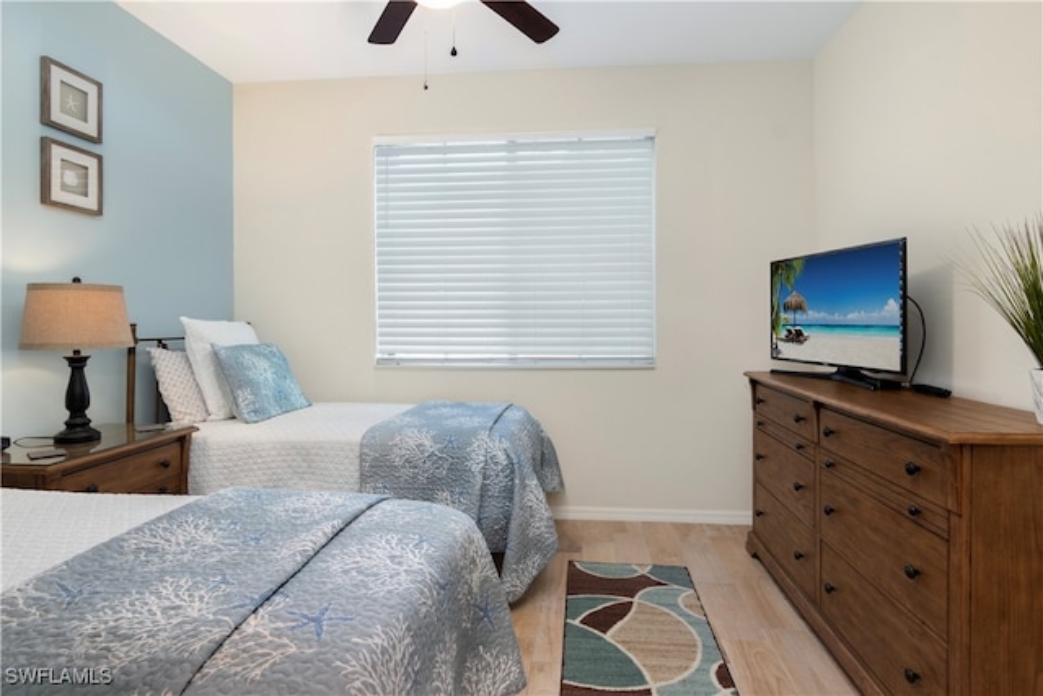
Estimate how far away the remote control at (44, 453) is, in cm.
182.7
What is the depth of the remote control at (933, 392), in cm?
196.6
